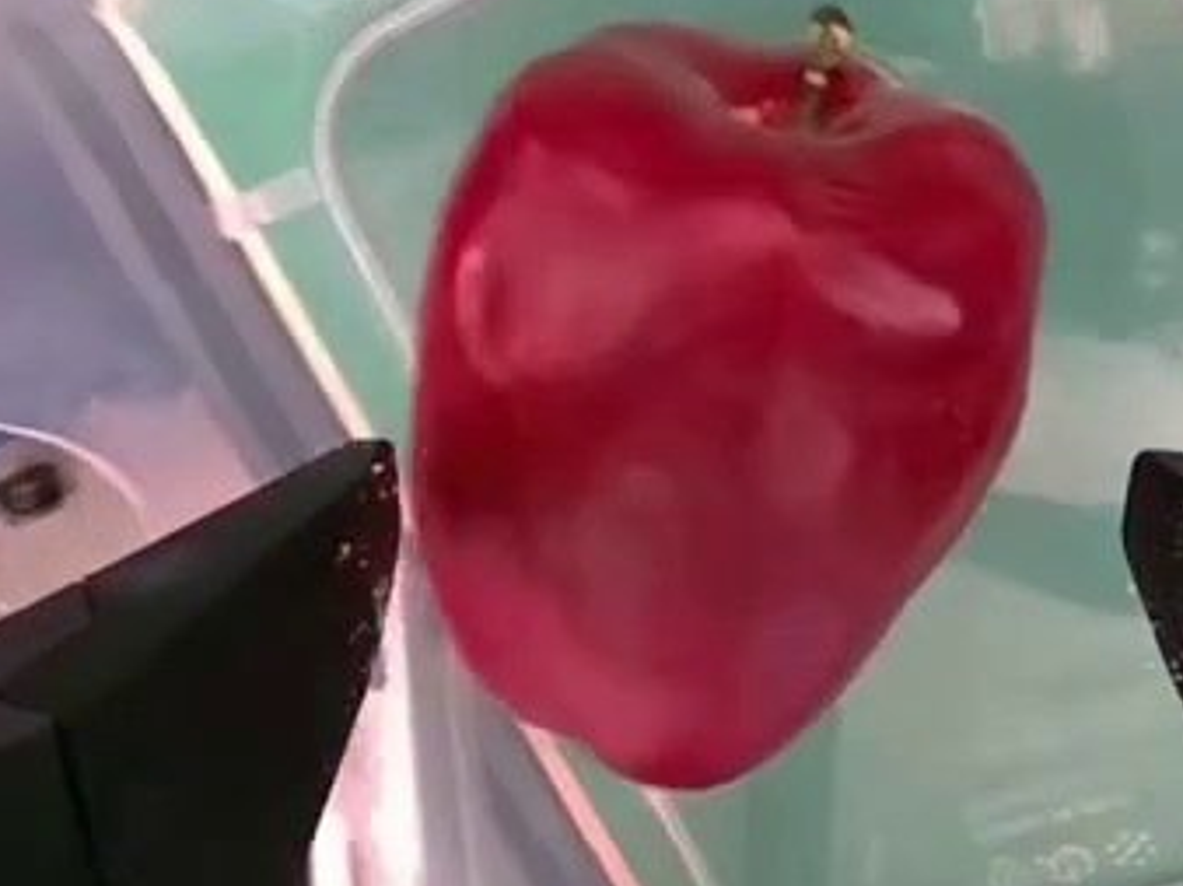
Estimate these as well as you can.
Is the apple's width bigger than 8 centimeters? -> no
